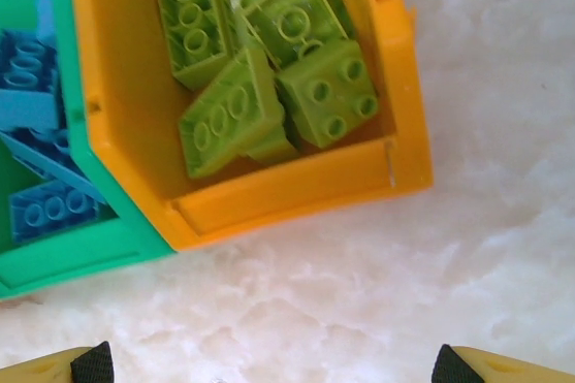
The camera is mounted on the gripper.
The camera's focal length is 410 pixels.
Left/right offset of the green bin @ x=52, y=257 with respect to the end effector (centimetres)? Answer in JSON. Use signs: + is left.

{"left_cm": 11.2}

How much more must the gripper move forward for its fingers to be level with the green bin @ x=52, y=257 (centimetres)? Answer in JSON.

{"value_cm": 11.0}

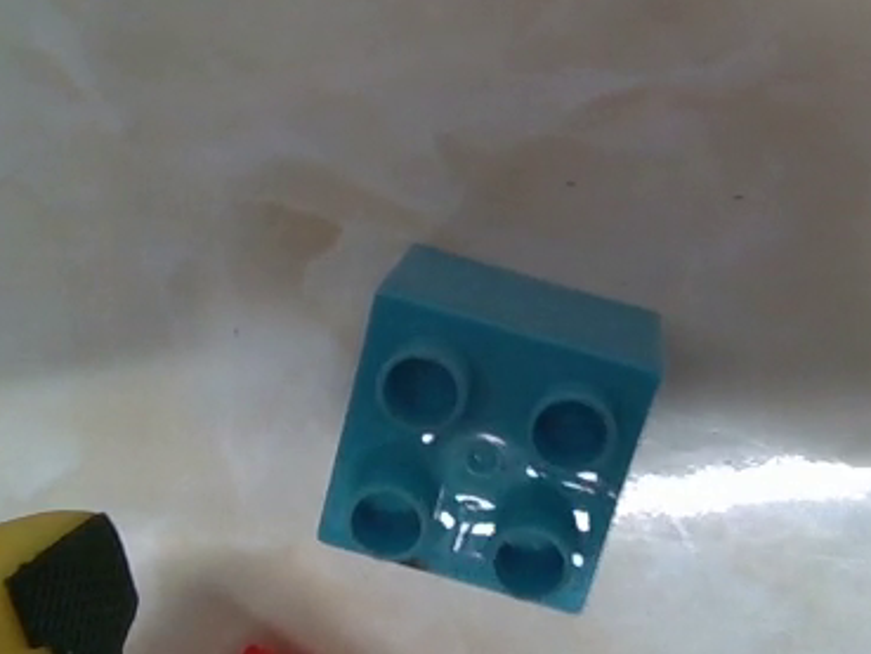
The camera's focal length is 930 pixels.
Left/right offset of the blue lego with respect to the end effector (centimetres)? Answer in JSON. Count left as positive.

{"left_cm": 0.8}

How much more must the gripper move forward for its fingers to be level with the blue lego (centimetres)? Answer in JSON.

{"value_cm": 1.3}

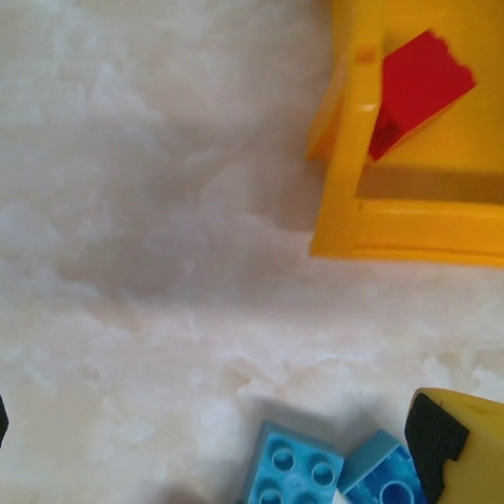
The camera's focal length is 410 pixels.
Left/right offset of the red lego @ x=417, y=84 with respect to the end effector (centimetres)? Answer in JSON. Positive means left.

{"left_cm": -8.8}

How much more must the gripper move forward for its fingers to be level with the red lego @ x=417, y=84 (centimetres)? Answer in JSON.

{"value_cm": 11.5}

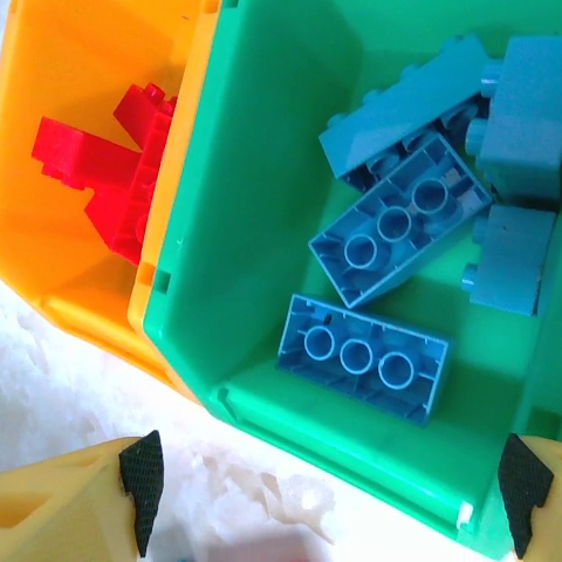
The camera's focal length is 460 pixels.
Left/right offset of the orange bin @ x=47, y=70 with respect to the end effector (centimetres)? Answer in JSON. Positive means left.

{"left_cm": 12.4}

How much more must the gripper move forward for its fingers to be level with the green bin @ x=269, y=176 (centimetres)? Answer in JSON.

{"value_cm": 9.8}

